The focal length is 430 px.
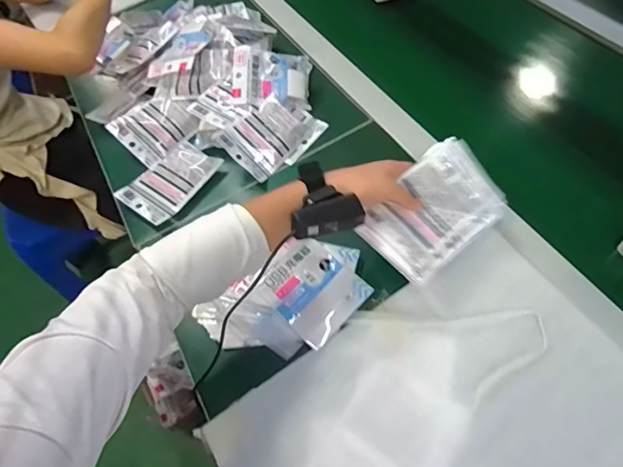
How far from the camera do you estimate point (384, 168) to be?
1.538 ft

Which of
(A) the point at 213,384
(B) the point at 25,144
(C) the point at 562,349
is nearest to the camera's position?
(C) the point at 562,349

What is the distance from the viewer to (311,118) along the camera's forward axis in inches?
27.29

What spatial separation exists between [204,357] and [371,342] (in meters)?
0.193

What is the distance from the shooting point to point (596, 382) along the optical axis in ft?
1.420

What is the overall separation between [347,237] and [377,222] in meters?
0.086

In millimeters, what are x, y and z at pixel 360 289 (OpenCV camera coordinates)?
(60, 65, 516)

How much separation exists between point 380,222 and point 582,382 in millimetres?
272

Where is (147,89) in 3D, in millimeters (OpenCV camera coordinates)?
(-278, -249, 754)

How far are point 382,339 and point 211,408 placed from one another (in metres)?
0.198

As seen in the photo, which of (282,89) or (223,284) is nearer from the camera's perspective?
(223,284)

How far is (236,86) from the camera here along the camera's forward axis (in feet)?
2.201

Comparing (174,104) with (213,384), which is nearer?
(213,384)

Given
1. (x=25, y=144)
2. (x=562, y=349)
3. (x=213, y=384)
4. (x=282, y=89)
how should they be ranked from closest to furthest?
(x=562, y=349) < (x=213, y=384) < (x=282, y=89) < (x=25, y=144)

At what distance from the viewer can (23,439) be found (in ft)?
0.868

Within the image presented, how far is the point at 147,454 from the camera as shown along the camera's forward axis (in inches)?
44.64

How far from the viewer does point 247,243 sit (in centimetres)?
43.4

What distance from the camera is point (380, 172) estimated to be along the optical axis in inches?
18.29

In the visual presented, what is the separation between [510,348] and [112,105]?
0.711m

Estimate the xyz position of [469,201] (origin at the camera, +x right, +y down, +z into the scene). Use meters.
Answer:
(0.186, -0.038, 0.484)

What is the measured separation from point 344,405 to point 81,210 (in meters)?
0.747

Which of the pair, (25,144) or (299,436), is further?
(25,144)

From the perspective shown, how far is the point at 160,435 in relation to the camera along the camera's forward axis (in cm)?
115.2
